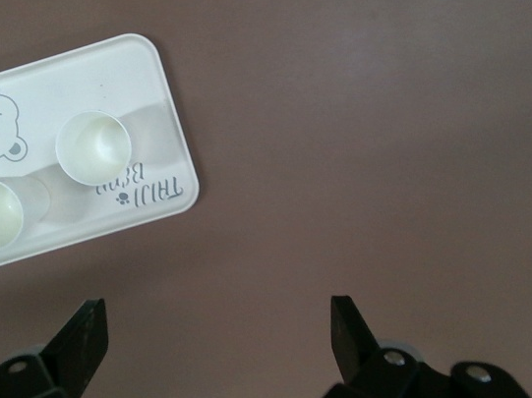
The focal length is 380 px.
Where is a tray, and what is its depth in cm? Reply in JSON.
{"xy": [20, 105], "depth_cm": 45.8}
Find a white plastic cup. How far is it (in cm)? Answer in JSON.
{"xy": [94, 148], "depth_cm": 43.4}
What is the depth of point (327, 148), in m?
0.473
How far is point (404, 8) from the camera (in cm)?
45.4
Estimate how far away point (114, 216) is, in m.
0.474
